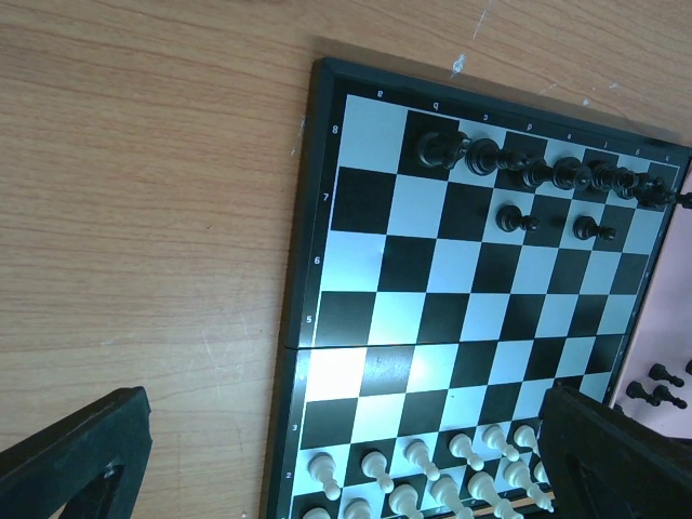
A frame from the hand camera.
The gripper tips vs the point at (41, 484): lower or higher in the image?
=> higher
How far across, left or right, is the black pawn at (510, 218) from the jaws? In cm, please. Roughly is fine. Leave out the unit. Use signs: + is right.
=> 9
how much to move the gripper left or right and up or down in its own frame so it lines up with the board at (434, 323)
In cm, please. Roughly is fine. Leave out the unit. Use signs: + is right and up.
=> 5, -7
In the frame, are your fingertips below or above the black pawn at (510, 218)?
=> below
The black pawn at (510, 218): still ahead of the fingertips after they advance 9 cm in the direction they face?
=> yep
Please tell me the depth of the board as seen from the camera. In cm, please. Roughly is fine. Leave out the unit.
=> 25
